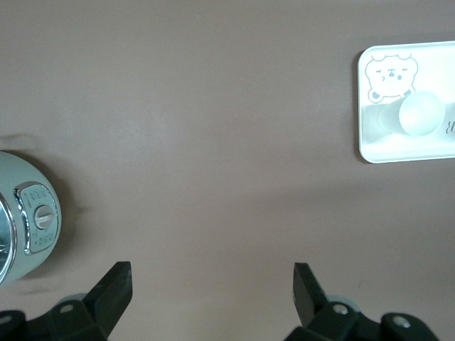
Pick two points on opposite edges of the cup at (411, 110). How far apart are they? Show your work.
Real span ≈ 6.8 cm
Opposite edges: (411, 94), (411, 135)
Apparent span = 135 - 94 = 41 px
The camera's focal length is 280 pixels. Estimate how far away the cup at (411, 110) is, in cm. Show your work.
Distance from the camera = focal length * real span / apparent span = 280 * 6.8 / 41 = 46.4 cm
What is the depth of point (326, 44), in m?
0.524
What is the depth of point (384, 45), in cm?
52.6
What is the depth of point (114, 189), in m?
0.547
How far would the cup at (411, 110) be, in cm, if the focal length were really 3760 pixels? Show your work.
Distance from the camera = focal length * real span / apparent span = 3760 * 6.8 / 41 = 623.6 cm
